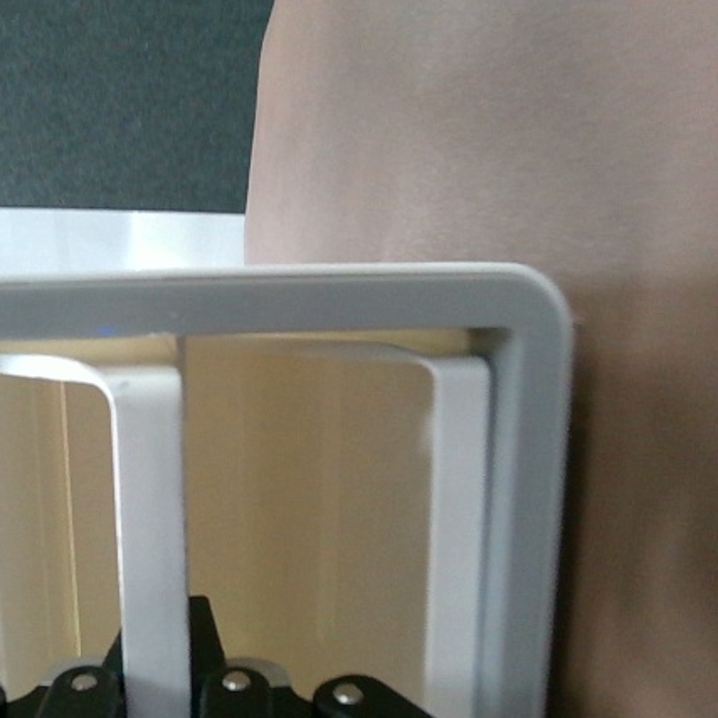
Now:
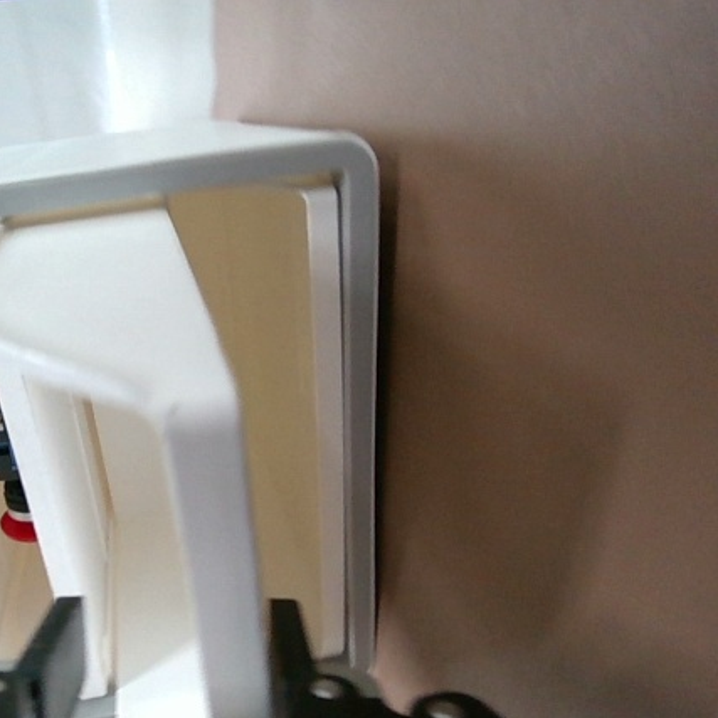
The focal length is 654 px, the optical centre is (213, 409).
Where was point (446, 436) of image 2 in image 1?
out of view
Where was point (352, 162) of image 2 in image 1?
[524, 313]
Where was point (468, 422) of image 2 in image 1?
out of view
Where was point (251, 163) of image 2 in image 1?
[345, 297]
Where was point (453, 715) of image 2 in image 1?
on the gripper
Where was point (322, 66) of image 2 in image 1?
[412, 215]
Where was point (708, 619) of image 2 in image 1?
out of view
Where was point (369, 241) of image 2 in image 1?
[545, 455]
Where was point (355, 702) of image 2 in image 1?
on the gripper
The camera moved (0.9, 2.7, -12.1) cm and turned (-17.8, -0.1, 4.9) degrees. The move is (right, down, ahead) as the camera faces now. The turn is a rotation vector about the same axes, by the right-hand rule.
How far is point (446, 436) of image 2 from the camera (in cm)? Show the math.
Same point in image 1: out of view, so can't triangulate
Depth: about 23.2 cm
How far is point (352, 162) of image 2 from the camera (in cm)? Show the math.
Same point in image 1: (524, 313)
Lens distortion: small
Without the rotation = (524, 313) rotated by (17.8, 0.1, -4.9) degrees = (540, 57)
Shift in x = 540 - 352 = 188 px
Pixels from centre = 540 - 213 = 327 px
Depth = (focal length * move right - pixels from centre * move ahead) / shift = (654 * 0.9 - 327 * (-12.1)) / 188 = (588.6 - (-3956.7)) / 188 = 4545.3 / 188 = 24.2 cm
